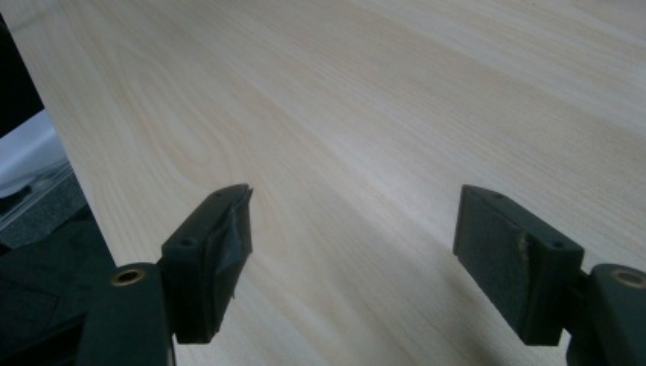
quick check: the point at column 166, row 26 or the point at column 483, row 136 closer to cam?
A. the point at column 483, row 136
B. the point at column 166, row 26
A
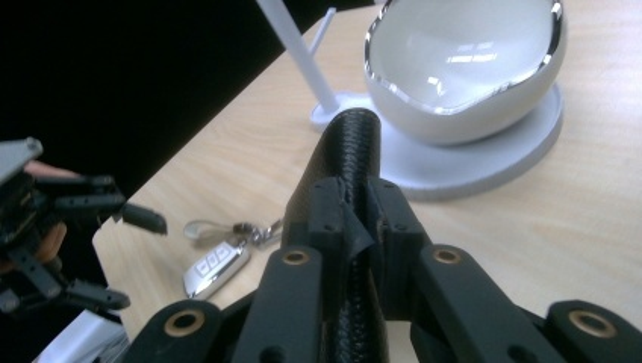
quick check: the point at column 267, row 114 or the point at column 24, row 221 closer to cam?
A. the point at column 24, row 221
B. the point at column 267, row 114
A
